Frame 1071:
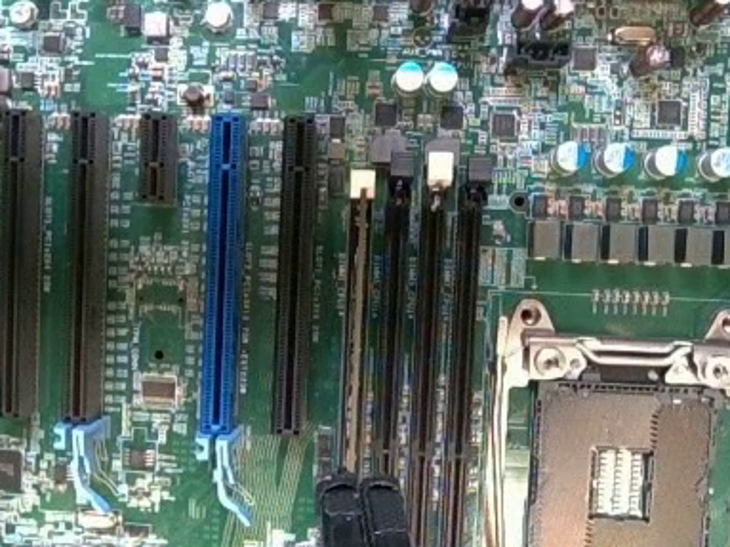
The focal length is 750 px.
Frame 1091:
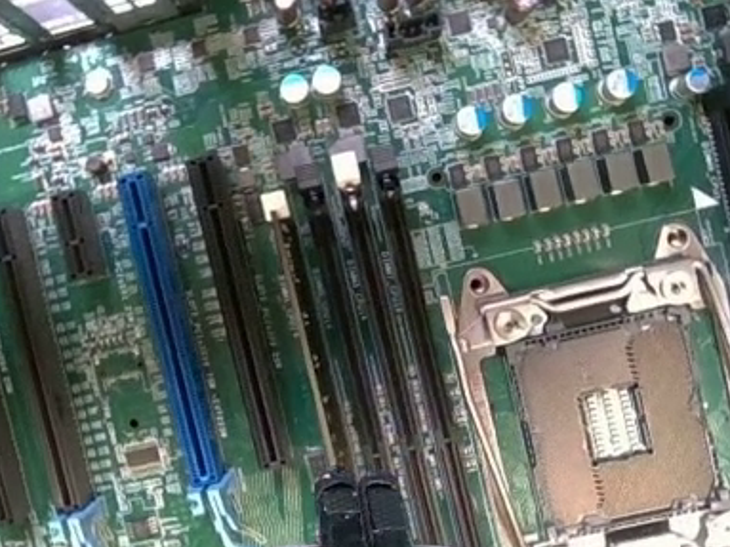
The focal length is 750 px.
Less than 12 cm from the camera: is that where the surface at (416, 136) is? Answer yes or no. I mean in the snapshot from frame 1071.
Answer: No.
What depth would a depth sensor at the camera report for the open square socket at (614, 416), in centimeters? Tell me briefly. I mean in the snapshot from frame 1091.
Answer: Maybe 21.7 cm.
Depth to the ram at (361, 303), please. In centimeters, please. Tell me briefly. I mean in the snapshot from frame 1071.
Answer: About 21.5 cm from the camera.
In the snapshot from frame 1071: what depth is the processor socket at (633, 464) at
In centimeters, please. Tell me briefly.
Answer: That's 21.9 cm.
